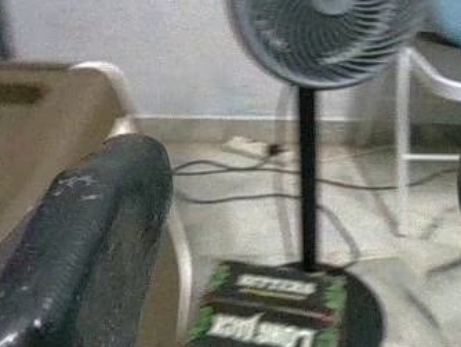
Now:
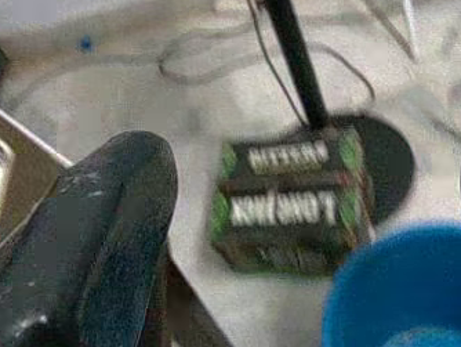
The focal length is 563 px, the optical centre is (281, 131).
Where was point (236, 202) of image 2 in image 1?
[219, 316]
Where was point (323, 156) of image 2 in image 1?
[310, 291]
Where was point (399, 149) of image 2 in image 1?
[372, 310]
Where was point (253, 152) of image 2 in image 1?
[245, 272]
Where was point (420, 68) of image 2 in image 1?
[402, 245]
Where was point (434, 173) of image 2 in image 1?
[401, 342]
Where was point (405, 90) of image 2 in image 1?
[385, 260]
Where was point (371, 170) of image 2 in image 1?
[344, 323]
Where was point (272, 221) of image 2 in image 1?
[249, 339]
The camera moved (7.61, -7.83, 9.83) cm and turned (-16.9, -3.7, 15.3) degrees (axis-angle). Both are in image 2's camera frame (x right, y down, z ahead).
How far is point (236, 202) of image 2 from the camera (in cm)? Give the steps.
Match in image 1: (219, 316)
Lens distortion: small
Corrected for the turn = (219, 316) rotated by (16.9, 3.7, -15.3) degrees = (284, 150)
Parallax in y = 150 - 202 = -52 px
Pixels from centre = 150 - 131 = 19 px
Depth = (focal length * move down - pixels from centre * move ahead) / parallax = (563 * (-7.83) - 19 * 9.83) / (-52) = (-4408.29 - 186.77) / (-52) = -4595.06 / (-52) = 88.4 cm
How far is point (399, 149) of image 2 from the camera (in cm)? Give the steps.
Match in image 1: (372, 310)
Lens distortion: small
Corrected for the turn = (372, 310) rotated by (16.9, 3.7, -15.3) degrees = (426, 107)
Parallax in y = 107 - 149 = -42 px
Pixels from centre = 107 - 131 = -24 px
Depth = (focal length * move down - pixels from centre * move ahead) / parallax = (563 * (-7.83) - (-24) * 9.83) / (-42) = (-4408.29 - (-235.92)) / (-42) = -4172.37 / (-42) = 99.3 cm
